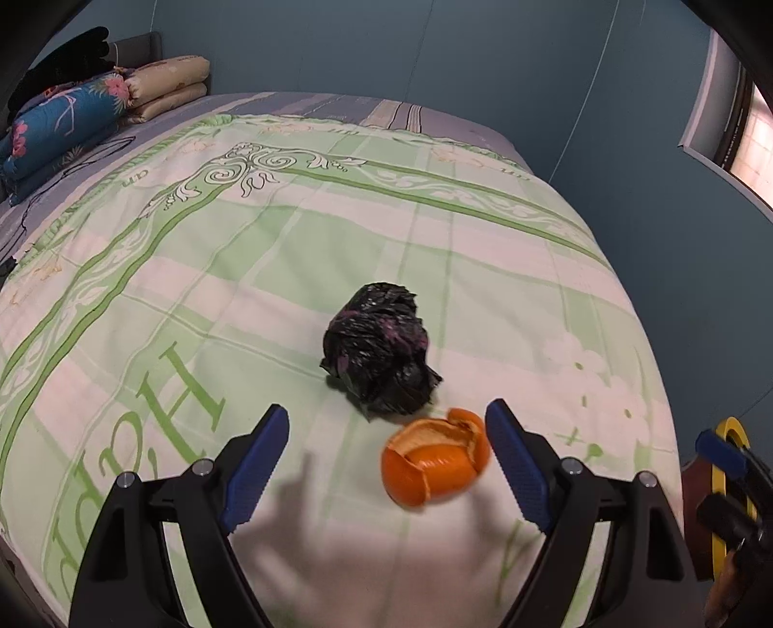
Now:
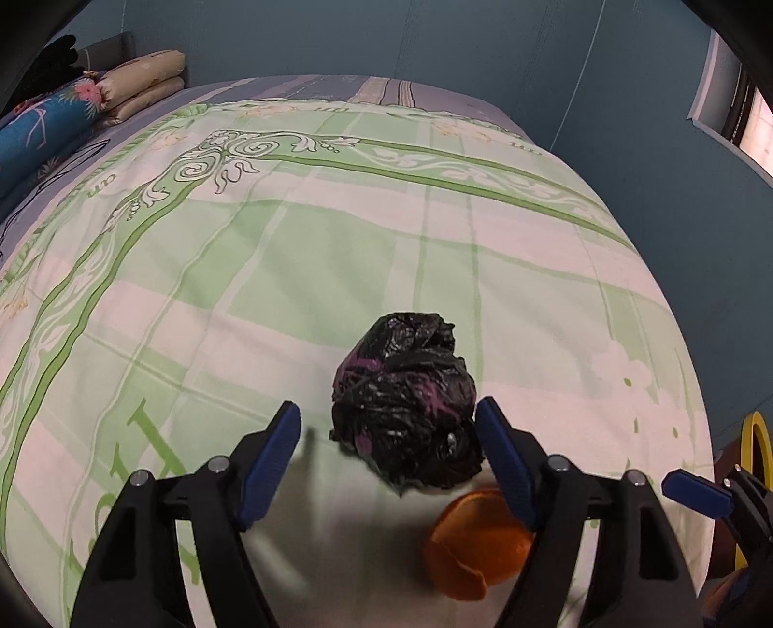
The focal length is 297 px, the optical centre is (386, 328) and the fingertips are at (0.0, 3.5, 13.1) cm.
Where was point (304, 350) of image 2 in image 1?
[304, 313]
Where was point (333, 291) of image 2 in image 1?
[331, 276]
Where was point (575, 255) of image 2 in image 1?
[541, 263]
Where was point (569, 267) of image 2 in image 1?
[533, 273]
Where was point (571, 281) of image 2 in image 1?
[533, 283]
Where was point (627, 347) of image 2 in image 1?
[582, 339]
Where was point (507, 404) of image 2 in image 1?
[462, 367]
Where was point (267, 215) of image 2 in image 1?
[285, 217]
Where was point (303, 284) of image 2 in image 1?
[309, 270]
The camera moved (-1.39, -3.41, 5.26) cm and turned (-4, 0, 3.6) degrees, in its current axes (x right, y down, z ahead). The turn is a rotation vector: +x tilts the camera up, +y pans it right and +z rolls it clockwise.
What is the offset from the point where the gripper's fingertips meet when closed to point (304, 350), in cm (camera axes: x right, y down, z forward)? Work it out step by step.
In image 1: (304, 313)
Lens distortion: small
With the camera's turn undone = (304, 313) rotated by (4, 0, -3.6) degrees = (302, 297)
Shift in y = 297 - 350 = -53 px
Pixels from centre = 297 - 328 = -31 px
Depth = (focal length * move down - pixels from centre * move ahead) / shift = (297 * (-3.41) - (-31) * 5.26) / (-53) = (-1012.77 - (-163.06)) / (-53) = -849.71 / (-53) = 16.0 cm
Right of the camera: about -4.6 cm
Down from the camera: about 1.2 cm
Offset = (right, down, depth) - fingertips = (-4.6, 1.2, 16.0) - (0.0, 3.5, 13.1) = (-4.6, -2.3, 2.9) cm
Between the fingers? no
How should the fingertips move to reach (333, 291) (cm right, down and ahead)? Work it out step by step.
In image 1: (331, 276)
Lens distortion: small
With the camera's turn undone = (331, 276) rotated by (4, 0, -3.6) degrees = (326, 258)
Shift in y = 258 - 291 = -33 px
Pixels from centre = 258 - 328 = -70 px
Depth = (focal length * move down - pixels from centre * move ahead) / shift = (297 * (-3.41) - (-70) * 5.26) / (-33) = (-1012.77 - (-368.2)) / (-33) = -644.57 / (-33) = 19.5 cm
Right of the camera = (x - centre x) * depth / focal length = (333 - 386) * 19.5 / 297 = -3.5 cm
Down from the camera = (y - centre y) * depth / focal length = (291 - 328) * 19.5 / 297 = -2.4 cm
Offset = (right, down, depth) - fingertips = (-3.5, -2.4, 19.5) - (0.0, 3.5, 13.1) = (-3.5, -5.9, 6.4) cm
Between the fingers? no
